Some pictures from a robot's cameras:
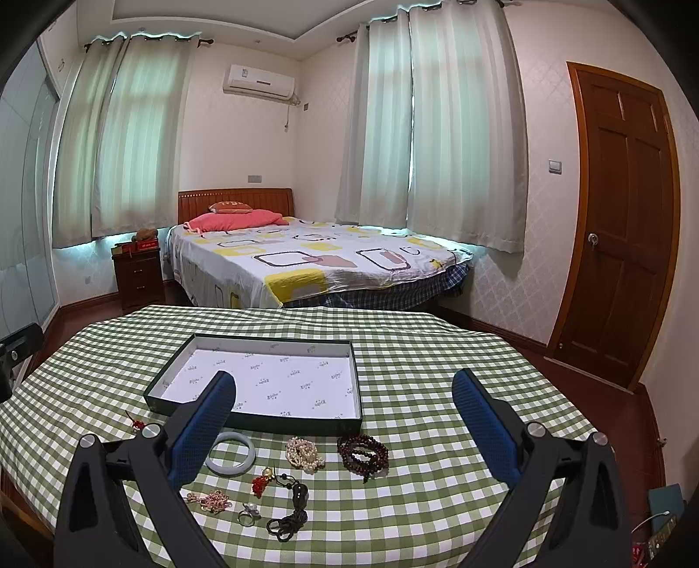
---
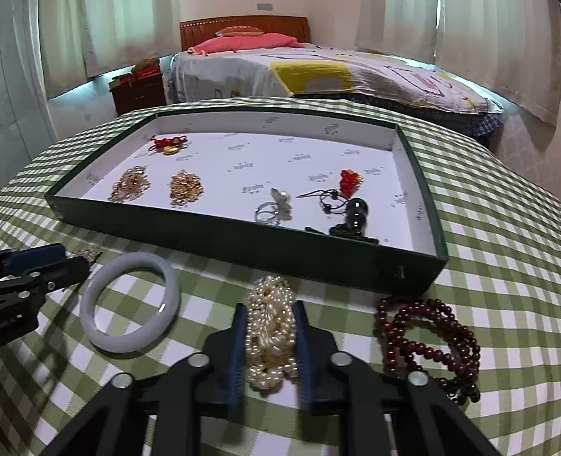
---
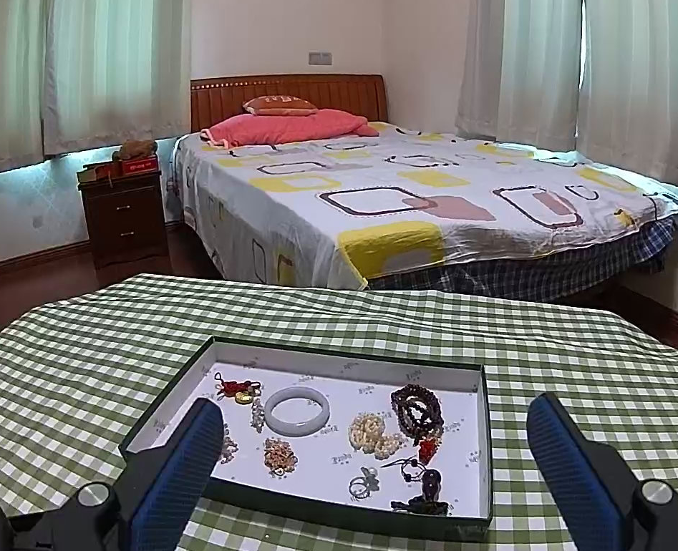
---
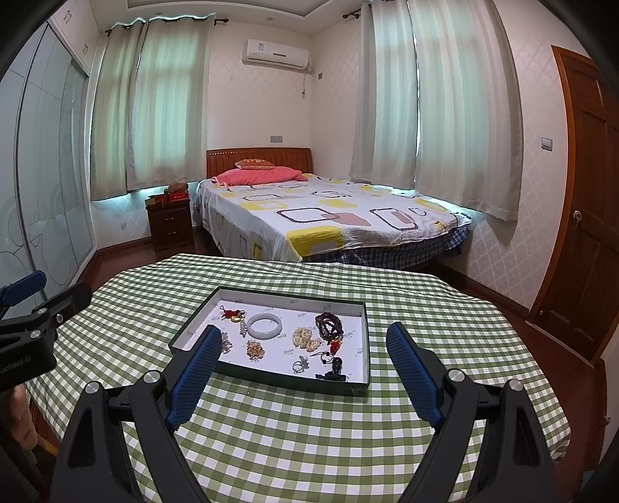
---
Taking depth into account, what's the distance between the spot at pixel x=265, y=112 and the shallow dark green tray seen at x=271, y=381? 299 cm
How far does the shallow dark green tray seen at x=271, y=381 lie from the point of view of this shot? 32 cm
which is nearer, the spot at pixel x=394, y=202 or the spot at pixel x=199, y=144 the spot at pixel x=394, y=202
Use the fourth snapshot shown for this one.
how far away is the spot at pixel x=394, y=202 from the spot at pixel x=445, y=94 100 cm
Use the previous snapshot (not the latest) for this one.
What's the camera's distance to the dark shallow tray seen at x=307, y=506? 31 cm
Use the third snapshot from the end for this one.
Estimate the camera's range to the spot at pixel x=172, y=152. 27 cm
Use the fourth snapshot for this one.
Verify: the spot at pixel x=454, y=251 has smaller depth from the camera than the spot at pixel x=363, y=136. yes
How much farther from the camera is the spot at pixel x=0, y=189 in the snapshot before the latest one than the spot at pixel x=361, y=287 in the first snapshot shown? 99 cm
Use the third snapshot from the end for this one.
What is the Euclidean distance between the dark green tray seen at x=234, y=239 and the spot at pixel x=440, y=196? 20 cm
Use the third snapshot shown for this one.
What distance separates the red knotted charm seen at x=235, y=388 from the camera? 48 cm
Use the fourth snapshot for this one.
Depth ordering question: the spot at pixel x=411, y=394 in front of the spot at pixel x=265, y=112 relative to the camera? yes
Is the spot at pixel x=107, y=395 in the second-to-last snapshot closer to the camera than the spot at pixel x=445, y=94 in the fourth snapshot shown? yes
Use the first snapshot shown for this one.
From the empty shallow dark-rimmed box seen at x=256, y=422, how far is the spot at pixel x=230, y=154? 291 cm
